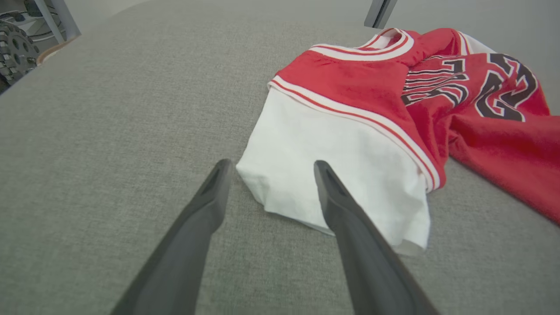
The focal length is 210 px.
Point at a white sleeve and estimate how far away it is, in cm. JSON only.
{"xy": [300, 136], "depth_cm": 16.9}
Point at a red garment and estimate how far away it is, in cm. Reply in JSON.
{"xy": [452, 99], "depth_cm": 17.3}
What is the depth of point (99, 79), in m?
0.199
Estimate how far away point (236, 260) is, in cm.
12.3
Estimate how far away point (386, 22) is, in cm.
62.0
